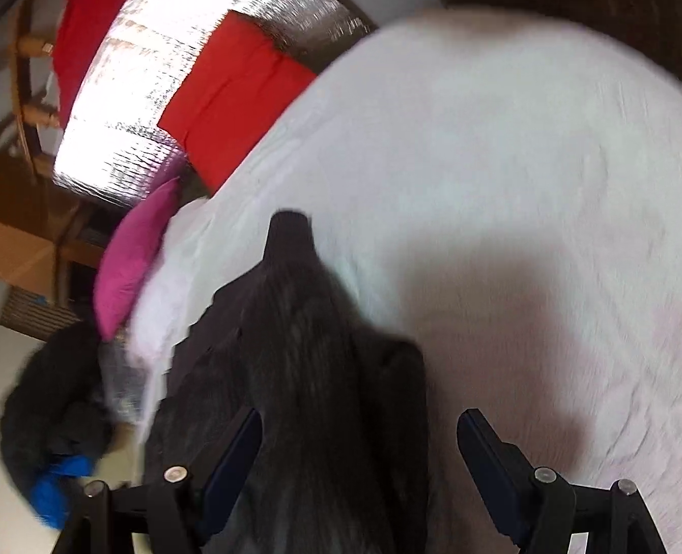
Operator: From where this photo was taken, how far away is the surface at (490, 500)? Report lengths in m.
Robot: Roughly 0.064 metres.
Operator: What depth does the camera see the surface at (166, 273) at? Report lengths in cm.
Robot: Depth: 64.5 centimetres.
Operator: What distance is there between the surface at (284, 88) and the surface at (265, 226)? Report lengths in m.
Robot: Around 0.425 metres.
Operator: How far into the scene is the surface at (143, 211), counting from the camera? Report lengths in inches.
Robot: 28.5 inches.
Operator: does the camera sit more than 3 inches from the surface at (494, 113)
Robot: yep
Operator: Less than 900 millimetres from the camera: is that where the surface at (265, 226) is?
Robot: yep
